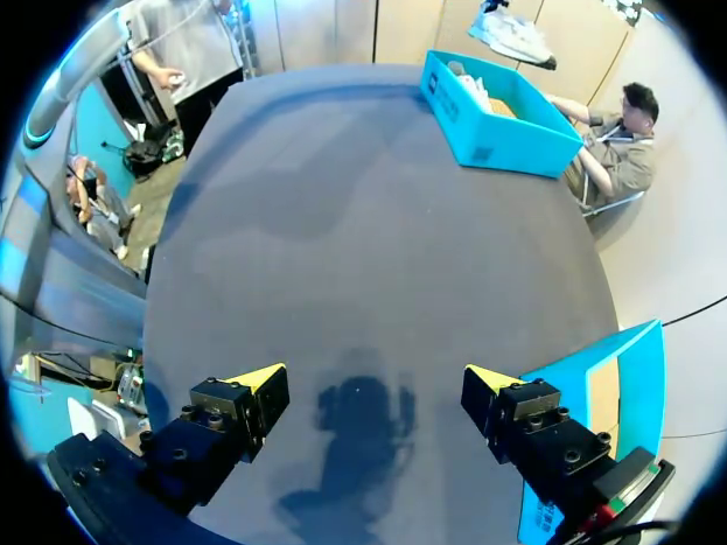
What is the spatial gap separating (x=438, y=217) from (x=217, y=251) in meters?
0.382

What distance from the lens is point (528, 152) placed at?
387 millimetres

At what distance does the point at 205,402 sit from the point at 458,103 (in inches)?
22.18

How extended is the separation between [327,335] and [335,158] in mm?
333

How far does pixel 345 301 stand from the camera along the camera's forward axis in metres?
0.343

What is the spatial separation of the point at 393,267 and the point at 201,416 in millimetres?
321

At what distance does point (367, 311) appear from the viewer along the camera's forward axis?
338 mm

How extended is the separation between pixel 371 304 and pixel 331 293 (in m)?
0.058

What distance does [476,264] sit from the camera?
14.35 inches

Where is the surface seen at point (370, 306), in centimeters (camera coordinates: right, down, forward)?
(1.0, 4.7, 34.0)

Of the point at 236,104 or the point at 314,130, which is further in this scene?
the point at 236,104

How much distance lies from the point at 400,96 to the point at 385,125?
0.171 m

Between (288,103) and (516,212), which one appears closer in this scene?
(516,212)

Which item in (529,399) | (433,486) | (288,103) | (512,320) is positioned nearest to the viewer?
(529,399)

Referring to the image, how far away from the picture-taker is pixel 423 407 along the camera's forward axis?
11.33 inches

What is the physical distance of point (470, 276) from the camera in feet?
1.171

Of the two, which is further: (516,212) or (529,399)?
(516,212)

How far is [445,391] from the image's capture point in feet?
0.969

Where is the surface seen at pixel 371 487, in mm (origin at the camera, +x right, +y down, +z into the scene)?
(7, 295, 243)

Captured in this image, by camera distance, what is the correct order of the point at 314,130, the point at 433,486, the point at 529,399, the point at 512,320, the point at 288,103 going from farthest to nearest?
the point at 288,103 > the point at 314,130 > the point at 512,320 > the point at 433,486 > the point at 529,399

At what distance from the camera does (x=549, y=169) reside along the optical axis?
427 mm

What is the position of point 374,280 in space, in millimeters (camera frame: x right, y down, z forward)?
(15, 12, 354)

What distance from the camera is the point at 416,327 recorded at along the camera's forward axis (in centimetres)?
32.9
